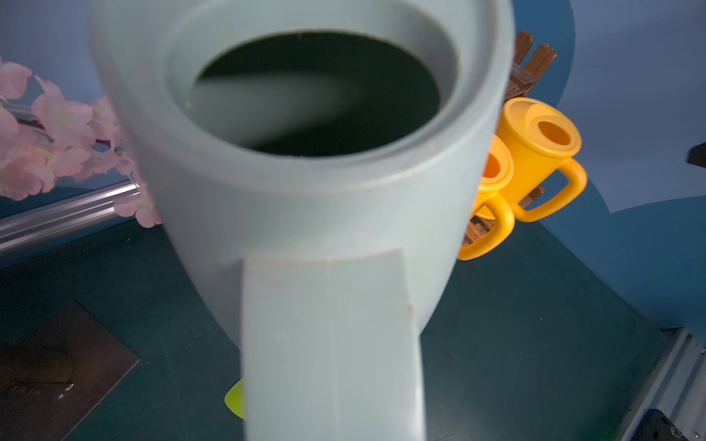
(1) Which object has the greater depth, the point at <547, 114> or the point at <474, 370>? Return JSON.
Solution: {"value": "point at <474, 370>"}
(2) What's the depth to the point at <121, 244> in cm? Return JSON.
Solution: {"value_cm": 39.8}
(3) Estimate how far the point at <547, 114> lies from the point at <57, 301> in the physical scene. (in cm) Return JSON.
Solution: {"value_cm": 68.4}
